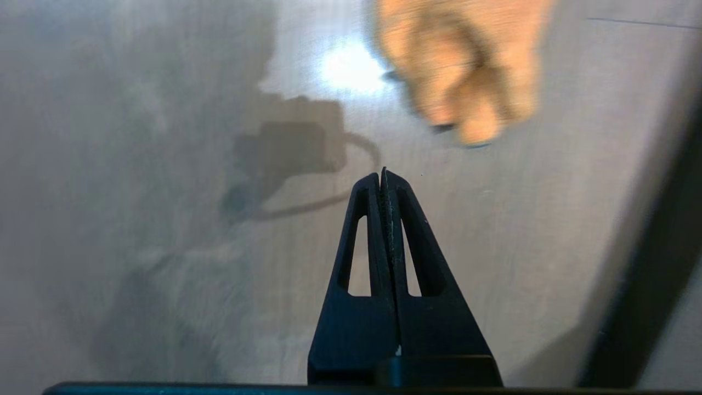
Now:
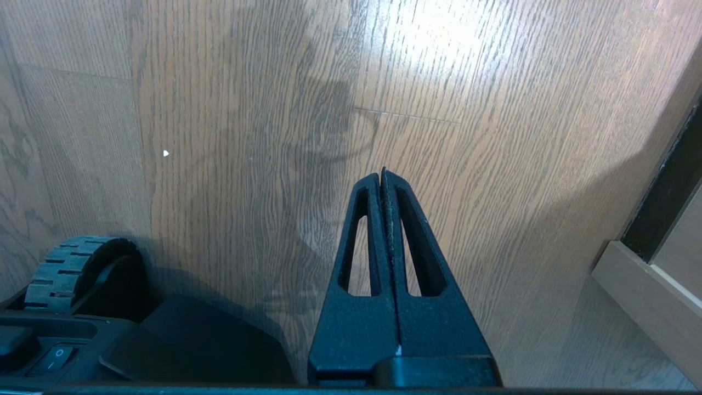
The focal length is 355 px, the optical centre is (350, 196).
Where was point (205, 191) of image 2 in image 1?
out of view
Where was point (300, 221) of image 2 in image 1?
out of view
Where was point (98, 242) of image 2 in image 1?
out of view
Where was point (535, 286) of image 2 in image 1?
out of view
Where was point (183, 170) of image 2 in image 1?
out of view
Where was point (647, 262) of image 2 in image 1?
out of view
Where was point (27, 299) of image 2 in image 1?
out of view
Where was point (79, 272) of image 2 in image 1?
out of view
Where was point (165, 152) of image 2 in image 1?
out of view
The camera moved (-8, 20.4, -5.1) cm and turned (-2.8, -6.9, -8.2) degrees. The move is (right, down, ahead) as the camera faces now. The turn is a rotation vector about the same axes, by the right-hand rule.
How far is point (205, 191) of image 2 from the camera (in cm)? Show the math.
Match in image 1: out of view, so can't triangulate
Depth by eye ~ 45.7 cm
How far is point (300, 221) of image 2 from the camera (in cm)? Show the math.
Match in image 1: out of view, so can't triangulate
Depth by eye ~ 47.4 cm
